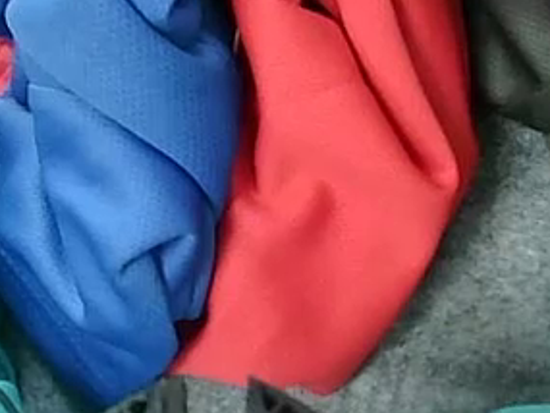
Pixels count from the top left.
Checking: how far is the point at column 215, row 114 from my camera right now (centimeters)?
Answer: 18.1 centimeters
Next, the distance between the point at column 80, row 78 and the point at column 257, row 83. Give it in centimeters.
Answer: 3.6 centimeters
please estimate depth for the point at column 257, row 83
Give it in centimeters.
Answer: 18.2 centimeters
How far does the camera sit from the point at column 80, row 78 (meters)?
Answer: 0.176 meters
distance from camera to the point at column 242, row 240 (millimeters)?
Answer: 190 millimeters
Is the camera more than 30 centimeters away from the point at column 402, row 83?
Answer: No
